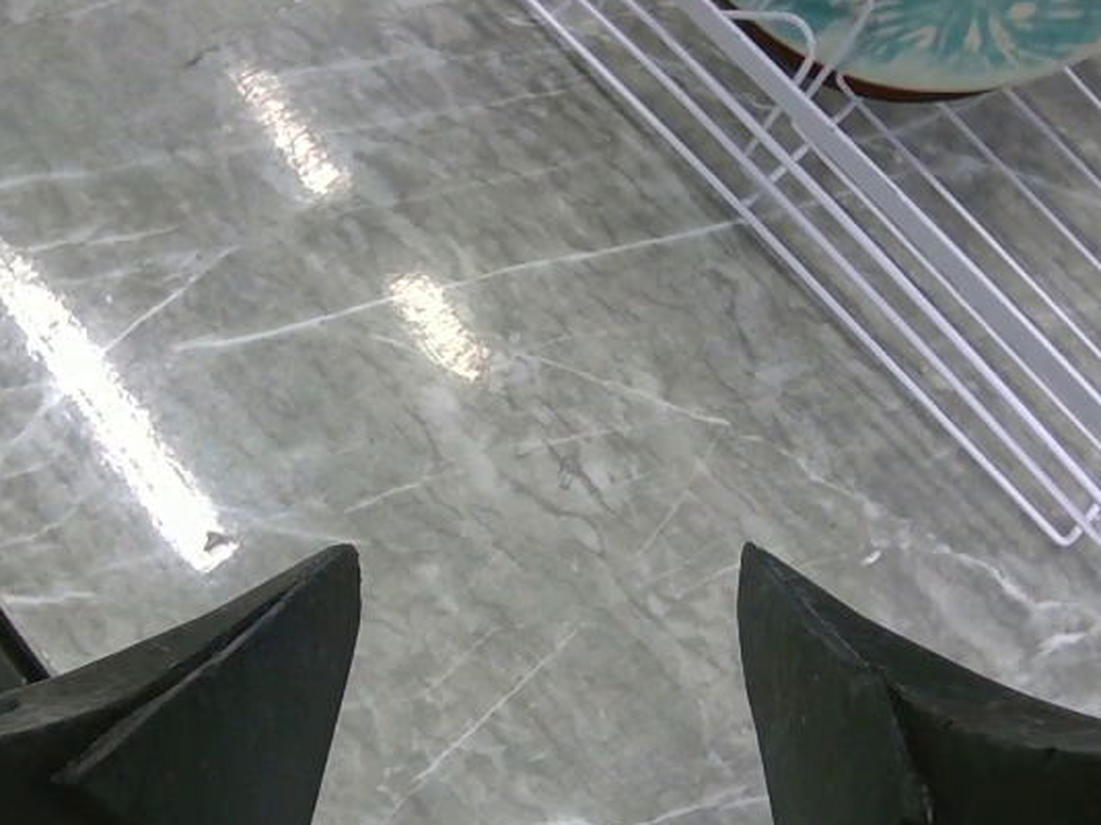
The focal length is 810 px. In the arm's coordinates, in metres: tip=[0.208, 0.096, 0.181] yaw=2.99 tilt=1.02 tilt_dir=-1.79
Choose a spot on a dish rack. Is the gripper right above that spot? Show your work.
Dish rack: pixel (1013, 243)
Where the gripper would land: (514, 575)
Error right in the image: about 0.226 m
Error up in the image: about 0.151 m
Image right, in the arm's axes = (cos(yaw), sin(yaw)) = (cos(2.99), sin(2.99)) = (-0.989, 0.151)
Image up, in the arm's axes = (-sin(yaw), cos(yaw)) = (-0.151, -0.989)
Move = error right * image right + error up * image up = 0.226 * (-0.989, 0.151) + 0.151 * (-0.151, -0.989) = (-0.246, -0.115) m
Target = tip + move = (0.208, 0.096) + (-0.246, -0.115) = (-0.038, -0.019) m
Distance to move = sqrt((-0.246)^2 + (-0.115)^2) = 0.272 m
Lined up (within 0.02 m)? 0.272 >= 0.02, so no
